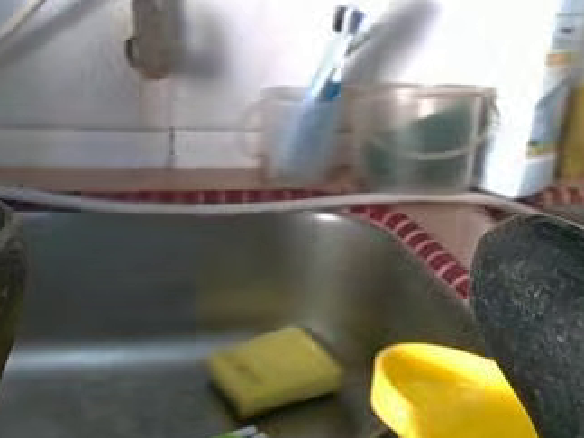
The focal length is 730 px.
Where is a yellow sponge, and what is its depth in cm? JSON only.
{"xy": [278, 368], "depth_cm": 60.5}
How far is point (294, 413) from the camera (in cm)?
59.4
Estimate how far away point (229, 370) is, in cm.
60.2
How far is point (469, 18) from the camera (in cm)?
67.2
